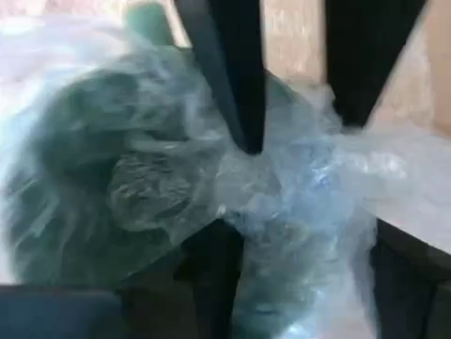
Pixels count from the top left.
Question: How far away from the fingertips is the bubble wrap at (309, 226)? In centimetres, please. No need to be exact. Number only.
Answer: 2

